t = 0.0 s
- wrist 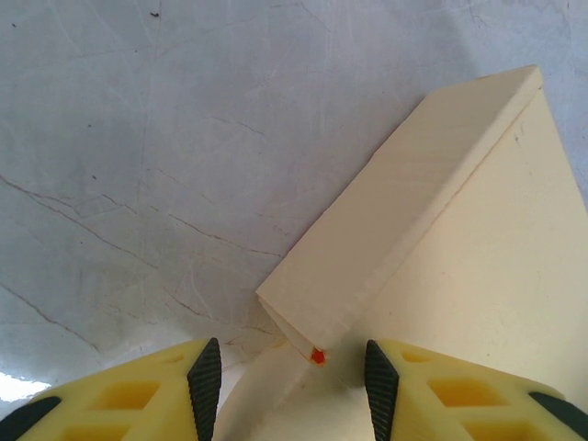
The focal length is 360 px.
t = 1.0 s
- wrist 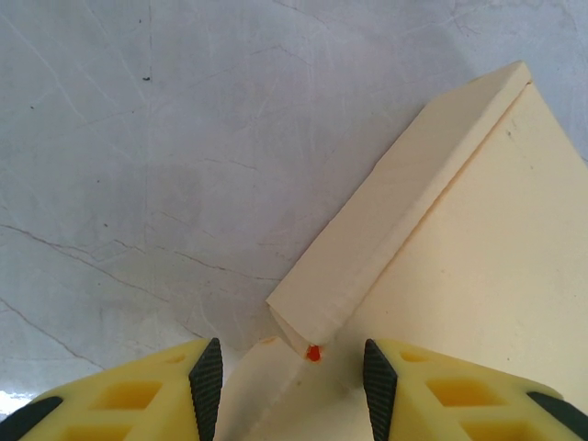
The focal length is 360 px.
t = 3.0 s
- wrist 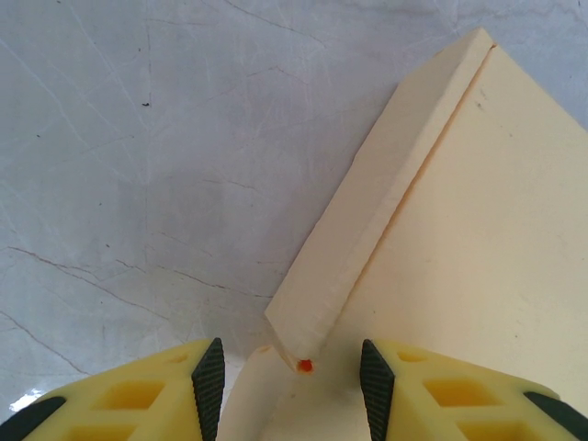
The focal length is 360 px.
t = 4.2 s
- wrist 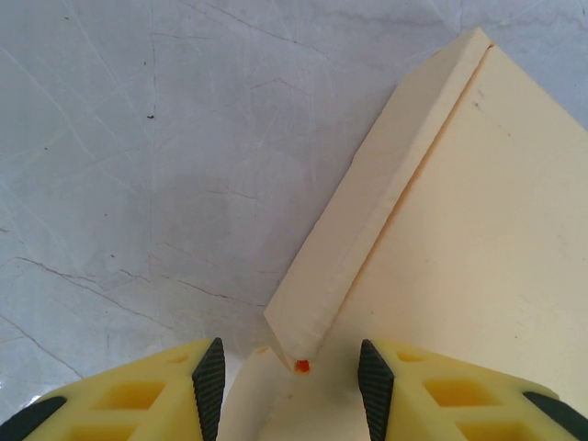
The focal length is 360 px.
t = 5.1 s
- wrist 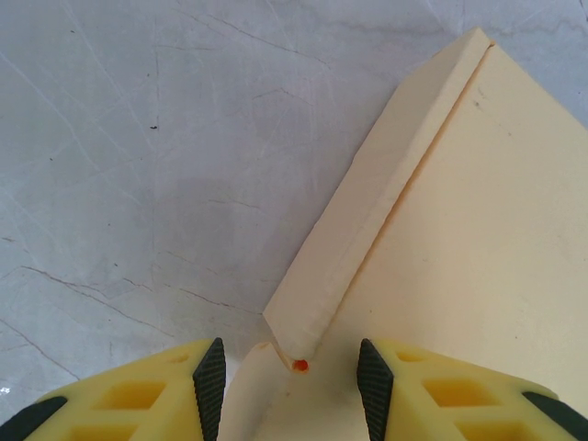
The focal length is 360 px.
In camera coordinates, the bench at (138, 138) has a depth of 11 cm.
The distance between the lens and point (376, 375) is 8 cm.
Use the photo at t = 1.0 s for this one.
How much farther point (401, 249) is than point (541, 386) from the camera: 4 cm.
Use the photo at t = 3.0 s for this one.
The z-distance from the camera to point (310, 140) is 13 cm.
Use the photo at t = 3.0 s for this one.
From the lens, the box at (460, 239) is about 11 cm away.
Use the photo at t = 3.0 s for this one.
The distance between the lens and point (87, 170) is 11 cm.
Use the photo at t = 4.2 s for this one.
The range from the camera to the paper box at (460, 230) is 10 cm.
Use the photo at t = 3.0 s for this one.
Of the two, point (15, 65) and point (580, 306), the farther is point (580, 306).
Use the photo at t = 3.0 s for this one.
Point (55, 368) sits 11 cm from the camera.
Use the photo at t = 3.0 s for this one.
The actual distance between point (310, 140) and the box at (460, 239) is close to 6 cm.
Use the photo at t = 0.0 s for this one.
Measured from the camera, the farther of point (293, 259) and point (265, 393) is point (293, 259).
